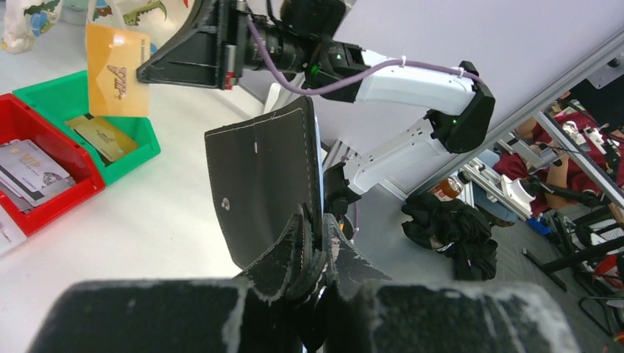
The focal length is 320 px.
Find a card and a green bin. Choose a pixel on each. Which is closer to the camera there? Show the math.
Card: pixel (118, 47), depth ≈ 30.9 cm
Green bin: pixel (57, 97), depth ≈ 51.8 cm
Comparison: 30.9 < 51.8
Answer: card
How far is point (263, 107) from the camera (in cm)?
88.5
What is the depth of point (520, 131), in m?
0.943
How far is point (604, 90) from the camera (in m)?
0.780
